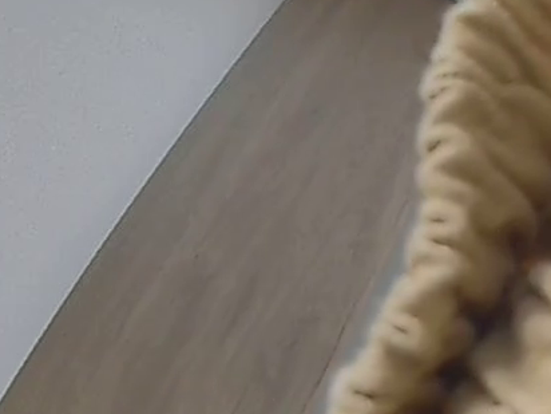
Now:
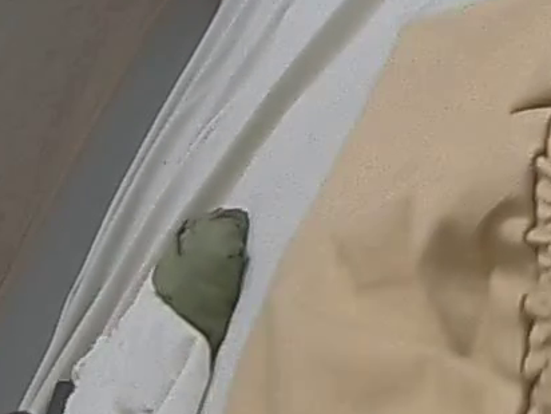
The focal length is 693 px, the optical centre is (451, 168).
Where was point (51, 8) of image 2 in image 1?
[352, 121]
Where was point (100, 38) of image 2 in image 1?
[400, 148]
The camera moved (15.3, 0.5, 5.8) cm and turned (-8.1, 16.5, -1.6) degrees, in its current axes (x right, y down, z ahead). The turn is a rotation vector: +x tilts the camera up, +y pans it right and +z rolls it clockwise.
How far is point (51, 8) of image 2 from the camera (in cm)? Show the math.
In image 1: (352, 121)
Lens distortion: too large to triangulate
Depth by eye ≈ 102.6 cm
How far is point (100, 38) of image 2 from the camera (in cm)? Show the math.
In image 1: (400, 148)
Lens distortion: too large to triangulate
Depth by eye ≈ 106.1 cm
